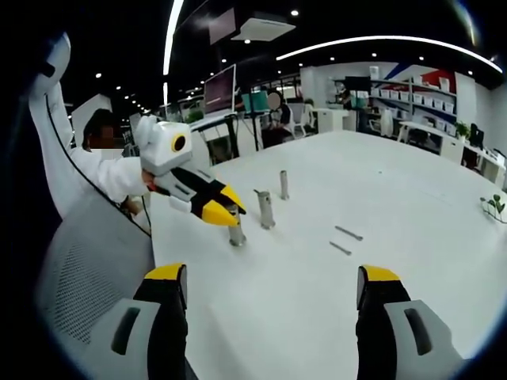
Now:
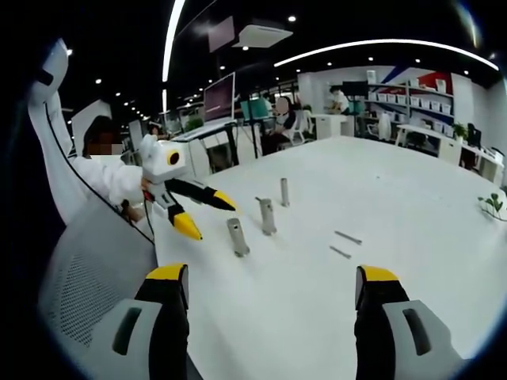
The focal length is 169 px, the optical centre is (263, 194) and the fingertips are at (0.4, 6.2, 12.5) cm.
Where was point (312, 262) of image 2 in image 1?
[311, 257]
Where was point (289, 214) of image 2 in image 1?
[288, 208]
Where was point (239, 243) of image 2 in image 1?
[238, 236]
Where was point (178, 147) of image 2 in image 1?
[184, 130]
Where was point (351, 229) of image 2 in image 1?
[351, 224]
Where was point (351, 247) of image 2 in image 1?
[351, 243]
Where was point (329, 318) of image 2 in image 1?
[329, 315]
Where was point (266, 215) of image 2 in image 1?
[264, 208]
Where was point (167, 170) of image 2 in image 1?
[171, 158]
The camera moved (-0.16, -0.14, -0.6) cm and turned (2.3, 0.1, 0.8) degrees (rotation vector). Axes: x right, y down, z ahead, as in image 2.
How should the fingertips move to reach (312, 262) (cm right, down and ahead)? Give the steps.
Same point in image 1: (311, 257)
Lens distortion: small
Corrected for the turn = (311, 257) rotated by (-2.3, -0.1, -0.8) degrees = (312, 264)
Parallax in y = 264 − 262 = 2 px, too small to triangulate
Estimated depth ≈ 22.7 cm
Right of the camera ≈ 7.1 cm
Down from the camera ≈ 10.0 cm
Offset = (right, down, depth) − fingertips = (7.1, 10.0, 22.7) − (0.4, 6.2, 12.5) = (6.7, 3.8, 10.2) cm
Is that point where the fingertips would close? no
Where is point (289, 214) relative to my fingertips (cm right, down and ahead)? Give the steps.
Same point in image 1: (288, 208)
Lens distortion: small
Corrected for the turn = (288, 208) rotated by (-2.3, -0.1, -0.8) degrees = (288, 215)
Parallax in x = 288 − 289 = -1 px, too small to triangulate
Estimated depth ≈ 34.2 cm
Right of the camera ≈ 5.3 cm
Down from the camera ≈ 4.2 cm
Offset = (right, down, depth) − fingertips = (5.3, 4.2, 34.2) − (0.4, 6.2, 12.5) = (4.9, -2.0, 21.7) cm
Is that point where the fingertips would close? no
